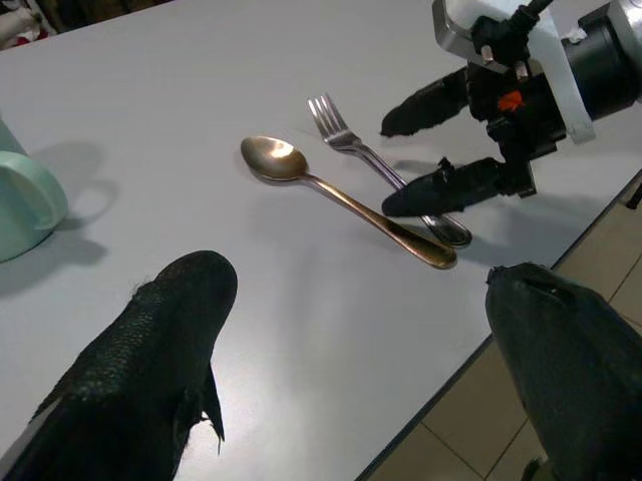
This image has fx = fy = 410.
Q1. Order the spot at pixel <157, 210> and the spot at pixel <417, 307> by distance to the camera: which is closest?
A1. the spot at pixel <417, 307>

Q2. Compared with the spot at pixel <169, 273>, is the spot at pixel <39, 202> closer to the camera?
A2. no

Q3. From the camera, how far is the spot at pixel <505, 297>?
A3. 92mm

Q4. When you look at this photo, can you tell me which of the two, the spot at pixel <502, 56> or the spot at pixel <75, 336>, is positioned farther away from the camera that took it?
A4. the spot at pixel <75, 336>

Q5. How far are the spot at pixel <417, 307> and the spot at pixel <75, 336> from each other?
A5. 197mm

